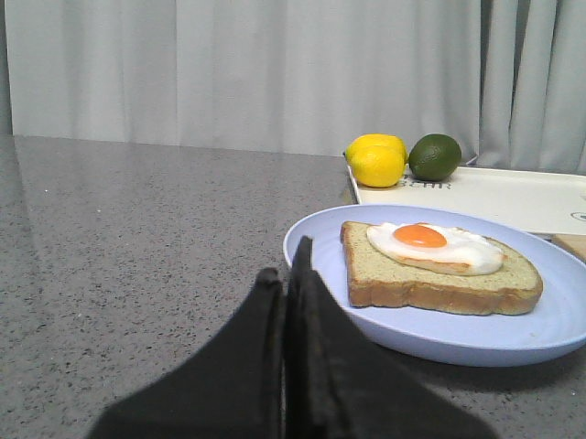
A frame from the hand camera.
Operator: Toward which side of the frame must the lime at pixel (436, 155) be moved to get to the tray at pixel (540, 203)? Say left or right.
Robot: Right
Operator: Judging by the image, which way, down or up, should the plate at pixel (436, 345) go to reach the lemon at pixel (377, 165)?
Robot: Up
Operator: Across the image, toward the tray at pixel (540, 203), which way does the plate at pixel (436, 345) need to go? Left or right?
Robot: Right
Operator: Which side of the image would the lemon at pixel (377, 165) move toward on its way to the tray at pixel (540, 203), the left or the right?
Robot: Right
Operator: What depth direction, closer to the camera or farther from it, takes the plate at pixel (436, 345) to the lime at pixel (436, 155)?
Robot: Farther
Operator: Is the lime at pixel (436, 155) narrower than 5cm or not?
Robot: No
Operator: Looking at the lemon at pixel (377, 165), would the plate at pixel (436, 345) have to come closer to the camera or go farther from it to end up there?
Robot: Farther
